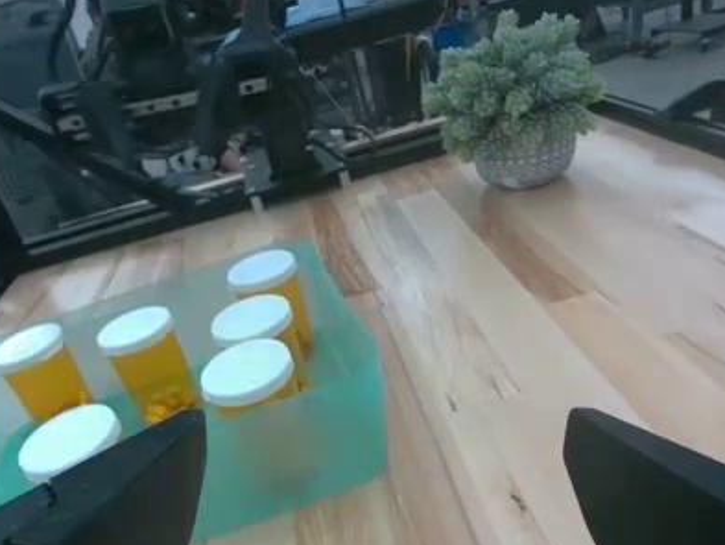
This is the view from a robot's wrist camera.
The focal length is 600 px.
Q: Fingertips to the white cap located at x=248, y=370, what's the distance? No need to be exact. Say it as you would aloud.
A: Seven inches.
